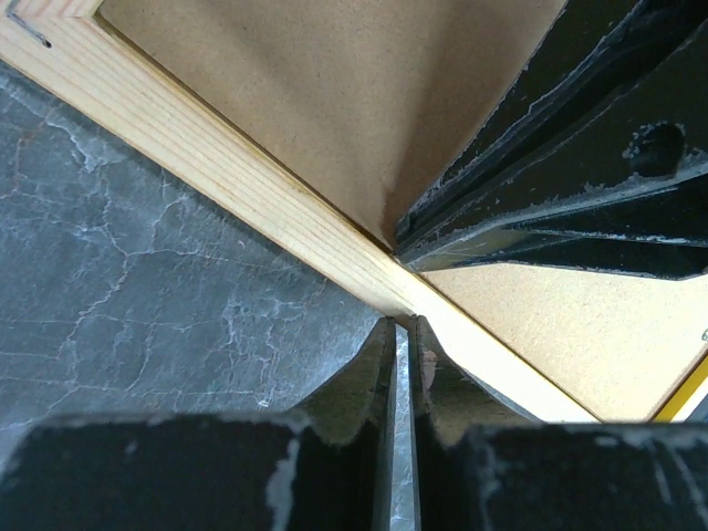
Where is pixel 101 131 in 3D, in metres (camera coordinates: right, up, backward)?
(-0.058, 0.031, -0.116)

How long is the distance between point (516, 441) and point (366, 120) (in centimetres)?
10.8

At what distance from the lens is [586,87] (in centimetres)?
8.2

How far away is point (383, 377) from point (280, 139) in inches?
2.51

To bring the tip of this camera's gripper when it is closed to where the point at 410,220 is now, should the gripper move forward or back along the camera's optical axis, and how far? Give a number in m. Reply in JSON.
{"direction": "back", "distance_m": 0.020}

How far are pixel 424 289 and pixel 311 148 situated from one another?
0.175 ft

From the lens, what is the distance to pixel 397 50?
12.2 centimetres

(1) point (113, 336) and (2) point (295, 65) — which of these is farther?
(1) point (113, 336)

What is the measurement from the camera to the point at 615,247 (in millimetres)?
119

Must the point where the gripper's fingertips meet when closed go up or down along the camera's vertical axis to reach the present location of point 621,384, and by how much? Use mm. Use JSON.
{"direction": "down", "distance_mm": 41}

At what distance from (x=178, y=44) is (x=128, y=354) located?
0.083 meters

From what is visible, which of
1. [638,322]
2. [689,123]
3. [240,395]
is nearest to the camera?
[689,123]

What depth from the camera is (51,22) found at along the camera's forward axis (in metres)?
0.091

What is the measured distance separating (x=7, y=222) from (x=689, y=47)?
0.454 feet

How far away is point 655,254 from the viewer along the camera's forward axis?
115 mm

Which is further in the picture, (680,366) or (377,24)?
(680,366)

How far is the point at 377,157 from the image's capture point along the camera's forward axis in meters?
0.132

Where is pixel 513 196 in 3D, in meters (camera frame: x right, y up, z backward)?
(0.033, 0.014, -0.096)

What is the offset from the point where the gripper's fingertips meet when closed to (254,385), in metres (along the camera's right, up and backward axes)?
(-0.046, -0.020, -0.011)

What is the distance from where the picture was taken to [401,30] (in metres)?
0.120

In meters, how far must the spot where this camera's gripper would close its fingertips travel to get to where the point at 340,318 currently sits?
0.023

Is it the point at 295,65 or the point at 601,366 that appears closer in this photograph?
the point at 295,65

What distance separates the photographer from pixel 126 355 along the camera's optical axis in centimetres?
14.0

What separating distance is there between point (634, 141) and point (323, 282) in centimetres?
10.2

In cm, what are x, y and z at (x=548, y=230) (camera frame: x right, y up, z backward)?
(4.4, 0.8, -10.3)

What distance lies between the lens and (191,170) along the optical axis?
0.108 m

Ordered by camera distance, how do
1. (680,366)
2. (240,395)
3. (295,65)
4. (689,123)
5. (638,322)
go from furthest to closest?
1. (680,366)
2. (638,322)
3. (240,395)
4. (295,65)
5. (689,123)
